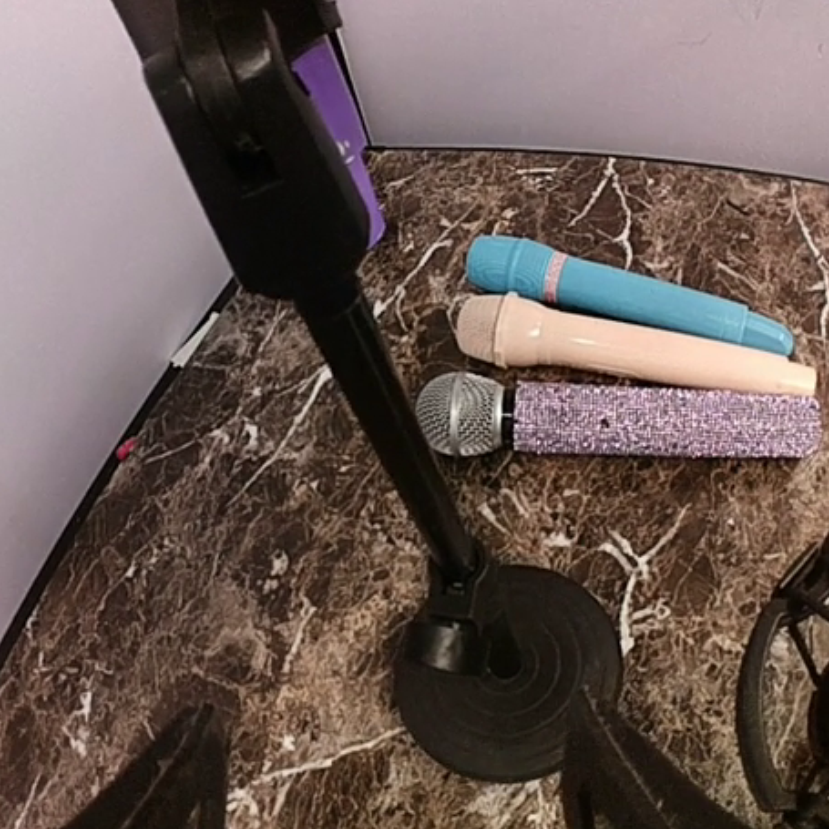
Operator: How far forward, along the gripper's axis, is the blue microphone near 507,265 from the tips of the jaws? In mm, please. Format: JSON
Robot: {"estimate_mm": 359}
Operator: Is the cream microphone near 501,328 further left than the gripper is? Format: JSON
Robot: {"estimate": false}
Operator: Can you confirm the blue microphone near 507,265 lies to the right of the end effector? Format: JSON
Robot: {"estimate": true}
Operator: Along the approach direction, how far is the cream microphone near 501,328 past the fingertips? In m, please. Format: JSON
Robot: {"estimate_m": 0.305}
